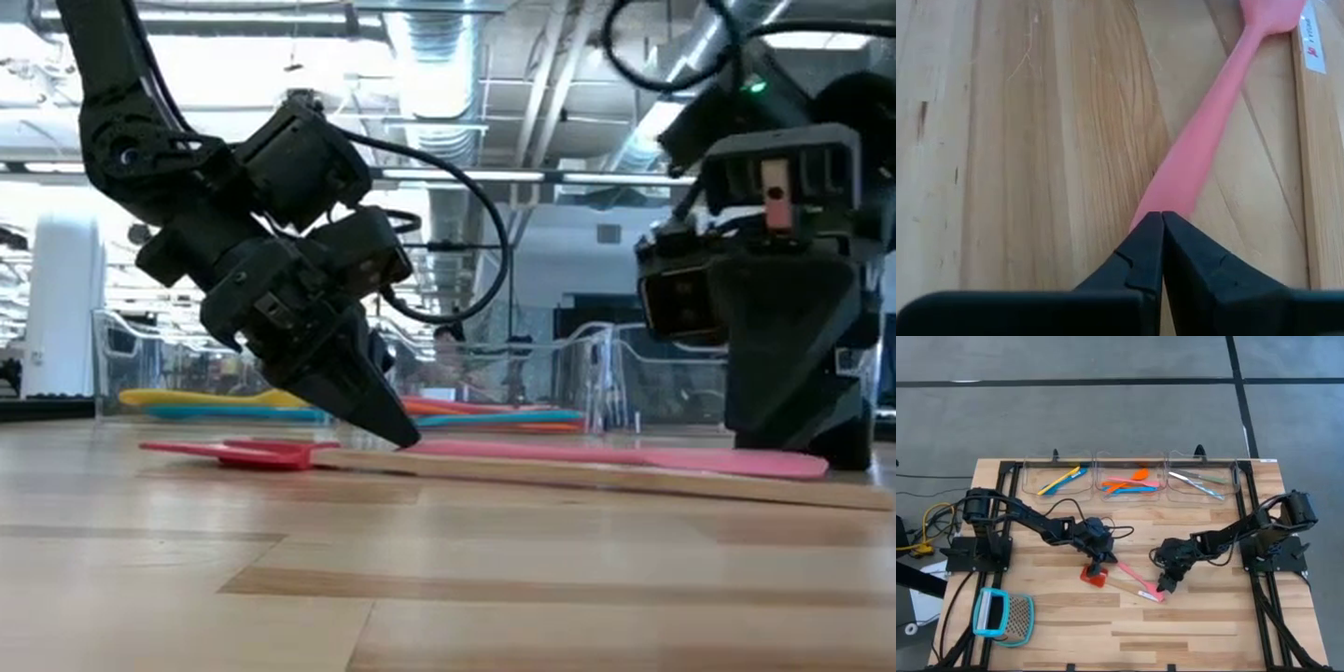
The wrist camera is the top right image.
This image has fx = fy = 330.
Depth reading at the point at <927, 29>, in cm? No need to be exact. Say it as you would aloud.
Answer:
fourteen centimetres
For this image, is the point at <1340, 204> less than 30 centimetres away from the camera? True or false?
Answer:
true
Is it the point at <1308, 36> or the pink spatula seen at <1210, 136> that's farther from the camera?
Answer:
the point at <1308, 36>
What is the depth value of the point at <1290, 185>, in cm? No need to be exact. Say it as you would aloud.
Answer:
fourteen centimetres
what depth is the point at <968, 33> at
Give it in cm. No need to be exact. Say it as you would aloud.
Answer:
fourteen centimetres
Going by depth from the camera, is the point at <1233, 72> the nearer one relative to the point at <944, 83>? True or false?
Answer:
false
